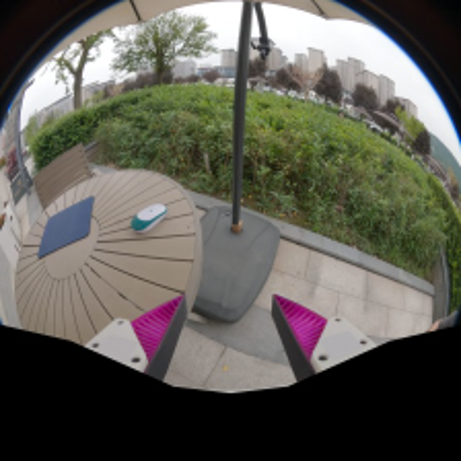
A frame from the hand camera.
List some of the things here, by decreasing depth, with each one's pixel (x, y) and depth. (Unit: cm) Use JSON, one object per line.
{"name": "gray umbrella base", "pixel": [237, 266], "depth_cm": 109.7}
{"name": "black umbrella pole", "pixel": [239, 130], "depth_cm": 70.6}
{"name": "teal and white mouse", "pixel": [153, 215], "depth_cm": 40.4}

